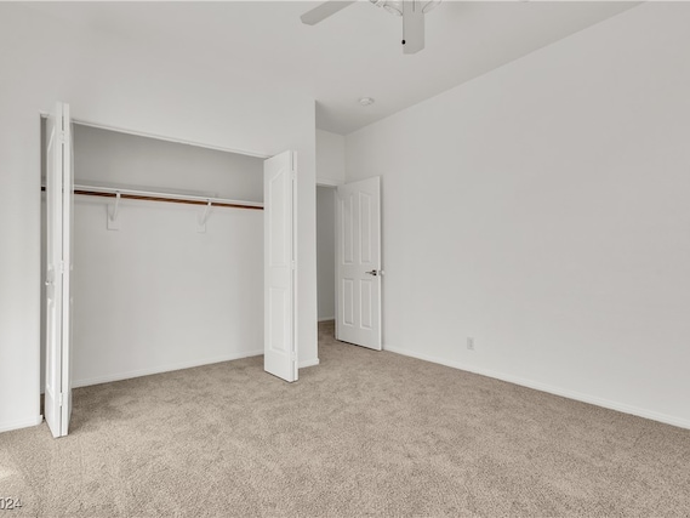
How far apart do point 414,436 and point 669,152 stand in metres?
2.43

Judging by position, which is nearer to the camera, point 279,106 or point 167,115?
point 167,115

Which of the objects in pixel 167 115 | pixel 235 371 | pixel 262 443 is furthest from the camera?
pixel 235 371

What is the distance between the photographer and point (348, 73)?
355 cm

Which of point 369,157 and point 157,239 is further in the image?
point 369,157

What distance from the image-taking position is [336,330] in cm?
518

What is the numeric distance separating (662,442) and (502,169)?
2.24 meters

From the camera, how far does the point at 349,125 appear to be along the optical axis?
4.83 m

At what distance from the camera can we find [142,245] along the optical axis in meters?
3.62

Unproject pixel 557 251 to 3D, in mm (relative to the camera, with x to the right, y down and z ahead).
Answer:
(1667, -57, 3117)

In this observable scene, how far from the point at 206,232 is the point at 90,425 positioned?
79.9 inches

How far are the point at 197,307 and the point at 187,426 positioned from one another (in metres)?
1.63

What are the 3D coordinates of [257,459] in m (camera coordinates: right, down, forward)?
(-0.46, 1.05, 2.06)

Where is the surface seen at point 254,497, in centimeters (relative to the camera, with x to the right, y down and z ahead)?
(-40, 105, 173)

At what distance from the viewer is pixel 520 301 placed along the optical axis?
11.0ft

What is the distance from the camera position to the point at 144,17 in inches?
107

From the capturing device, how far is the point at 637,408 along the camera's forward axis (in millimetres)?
2693

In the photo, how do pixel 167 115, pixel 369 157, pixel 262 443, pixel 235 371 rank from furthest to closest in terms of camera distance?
1. pixel 369 157
2. pixel 235 371
3. pixel 167 115
4. pixel 262 443

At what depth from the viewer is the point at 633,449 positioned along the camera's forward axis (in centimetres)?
221

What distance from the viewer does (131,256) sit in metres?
3.55

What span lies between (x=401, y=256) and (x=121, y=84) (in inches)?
119

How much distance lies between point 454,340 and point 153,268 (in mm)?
2961
